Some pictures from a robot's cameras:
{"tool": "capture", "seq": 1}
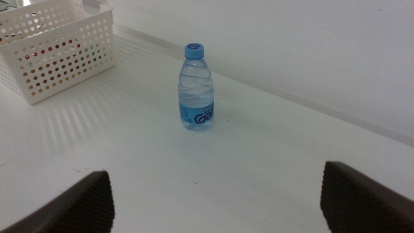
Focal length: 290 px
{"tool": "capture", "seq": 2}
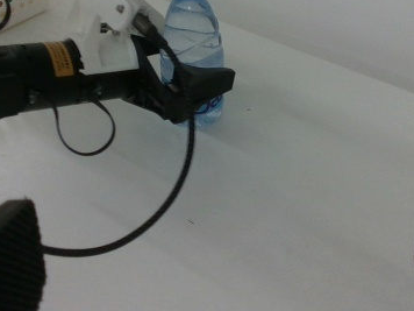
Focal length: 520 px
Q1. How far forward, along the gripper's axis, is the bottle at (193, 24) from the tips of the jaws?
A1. ~39.1 cm

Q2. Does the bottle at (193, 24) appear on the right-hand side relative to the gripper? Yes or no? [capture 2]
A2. No

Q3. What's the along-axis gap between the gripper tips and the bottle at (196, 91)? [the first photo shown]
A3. ~39.5 cm

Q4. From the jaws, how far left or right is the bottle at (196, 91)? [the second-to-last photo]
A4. 2.5 cm to the left

